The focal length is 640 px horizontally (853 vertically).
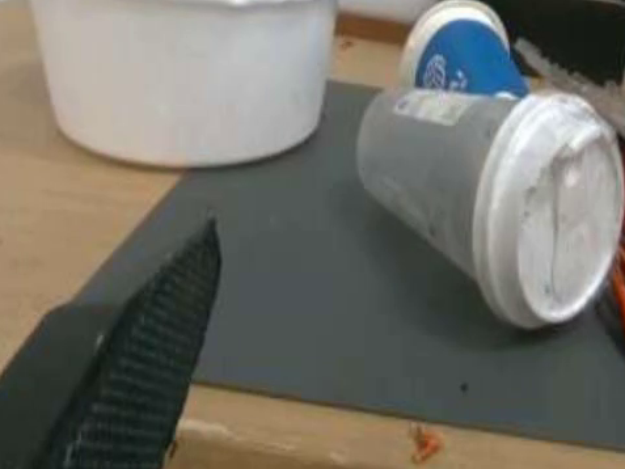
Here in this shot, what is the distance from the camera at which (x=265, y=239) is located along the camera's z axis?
37.0cm

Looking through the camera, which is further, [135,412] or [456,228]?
[456,228]

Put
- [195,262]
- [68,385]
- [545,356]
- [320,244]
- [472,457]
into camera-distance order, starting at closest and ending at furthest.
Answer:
[68,385] → [195,262] → [472,457] → [545,356] → [320,244]

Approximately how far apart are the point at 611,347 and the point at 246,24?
0.252m

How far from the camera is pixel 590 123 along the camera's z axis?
0.874ft

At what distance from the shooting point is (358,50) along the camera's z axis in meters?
0.739

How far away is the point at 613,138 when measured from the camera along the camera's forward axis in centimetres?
27.9

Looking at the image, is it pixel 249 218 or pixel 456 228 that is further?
pixel 249 218

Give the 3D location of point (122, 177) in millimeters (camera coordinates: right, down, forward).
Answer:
(-117, -28, 426)

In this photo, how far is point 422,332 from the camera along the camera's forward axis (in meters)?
0.303

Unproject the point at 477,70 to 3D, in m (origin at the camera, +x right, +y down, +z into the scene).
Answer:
(0.112, -0.083, 0.414)

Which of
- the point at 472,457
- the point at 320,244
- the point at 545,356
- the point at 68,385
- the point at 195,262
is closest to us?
the point at 68,385

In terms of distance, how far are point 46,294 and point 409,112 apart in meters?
0.192

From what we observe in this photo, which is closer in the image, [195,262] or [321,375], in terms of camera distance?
[195,262]

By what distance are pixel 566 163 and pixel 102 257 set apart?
0.237m

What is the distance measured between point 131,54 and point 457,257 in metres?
0.221

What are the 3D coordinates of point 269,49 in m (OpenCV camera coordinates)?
(-0.026, -0.089, 0.411)

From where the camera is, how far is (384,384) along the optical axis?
275 mm

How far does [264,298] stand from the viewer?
323 mm

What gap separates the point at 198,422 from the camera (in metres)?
0.260

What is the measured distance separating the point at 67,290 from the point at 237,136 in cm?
14.1

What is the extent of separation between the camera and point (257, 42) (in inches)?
15.94

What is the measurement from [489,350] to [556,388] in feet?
0.112
